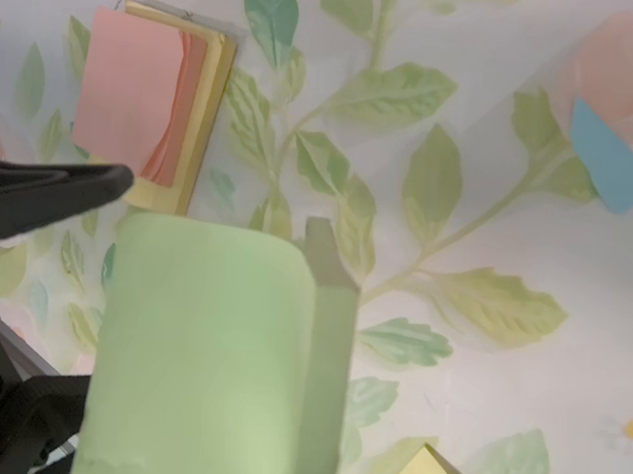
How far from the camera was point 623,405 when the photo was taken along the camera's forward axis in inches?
7.35

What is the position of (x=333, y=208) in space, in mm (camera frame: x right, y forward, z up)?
(8, 233, 13)

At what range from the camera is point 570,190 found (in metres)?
0.193

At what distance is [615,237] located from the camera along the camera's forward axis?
18.7cm

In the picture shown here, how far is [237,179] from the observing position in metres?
0.254

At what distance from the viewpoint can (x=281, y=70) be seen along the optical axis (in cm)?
24.2

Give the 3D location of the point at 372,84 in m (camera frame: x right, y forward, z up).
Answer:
(0.027, 0.224, 0.069)

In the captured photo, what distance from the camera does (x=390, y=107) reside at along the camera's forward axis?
0.724ft

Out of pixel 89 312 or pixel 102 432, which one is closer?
pixel 102 432

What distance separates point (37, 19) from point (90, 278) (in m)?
0.174

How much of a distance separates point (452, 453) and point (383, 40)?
18.7 cm

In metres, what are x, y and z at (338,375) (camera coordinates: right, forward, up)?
(0.003, 0.065, -0.019)

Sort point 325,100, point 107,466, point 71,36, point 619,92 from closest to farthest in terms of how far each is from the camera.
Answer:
point 107,466 < point 619,92 < point 325,100 < point 71,36

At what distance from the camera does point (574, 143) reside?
7.56 inches

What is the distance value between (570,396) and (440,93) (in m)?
0.136

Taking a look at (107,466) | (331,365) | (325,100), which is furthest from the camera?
(325,100)

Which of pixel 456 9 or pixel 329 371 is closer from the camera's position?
pixel 329 371

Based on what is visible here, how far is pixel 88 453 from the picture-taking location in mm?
96

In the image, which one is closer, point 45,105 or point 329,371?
point 329,371

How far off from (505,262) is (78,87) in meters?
0.282

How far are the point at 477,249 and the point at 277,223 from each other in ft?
0.336

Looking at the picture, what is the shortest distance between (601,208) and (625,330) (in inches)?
1.87

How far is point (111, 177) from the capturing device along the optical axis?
97mm
